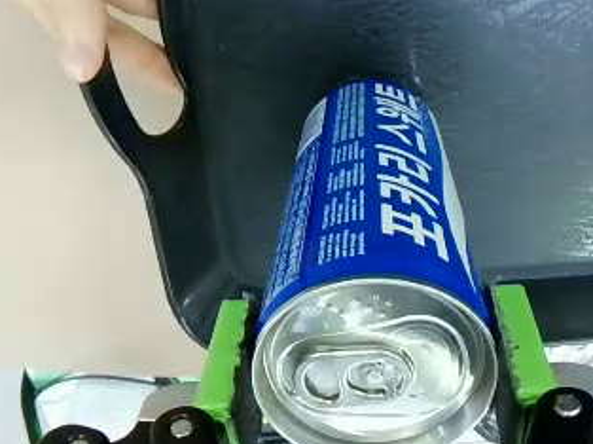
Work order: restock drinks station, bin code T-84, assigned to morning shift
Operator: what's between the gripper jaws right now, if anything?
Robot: A blue drink can with a silver top is between the green jaws.
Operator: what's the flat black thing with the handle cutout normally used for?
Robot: carrying or serving items
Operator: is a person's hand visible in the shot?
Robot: Yes, some fingers are visible at the top left.
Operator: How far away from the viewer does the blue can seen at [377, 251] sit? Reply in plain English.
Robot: In this image, the depth of the blue can seen at [377, 251] is roughly 137mm.
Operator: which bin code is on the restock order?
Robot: T-84
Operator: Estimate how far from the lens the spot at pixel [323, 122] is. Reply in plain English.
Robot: From the lens, the spot at pixel [323, 122] is about 218mm away.
